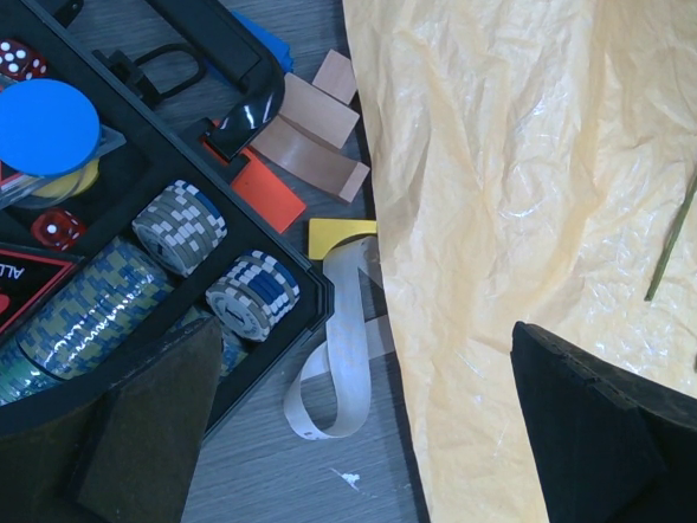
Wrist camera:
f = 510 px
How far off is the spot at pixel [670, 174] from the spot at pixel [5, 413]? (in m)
Roughly 0.399 meters
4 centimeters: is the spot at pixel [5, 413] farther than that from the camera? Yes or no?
Yes
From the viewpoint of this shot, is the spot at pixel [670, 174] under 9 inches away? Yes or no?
No
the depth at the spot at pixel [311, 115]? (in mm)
Roughly 308 millimeters
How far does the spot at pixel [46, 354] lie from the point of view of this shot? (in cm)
Roughly 24.7 centimeters
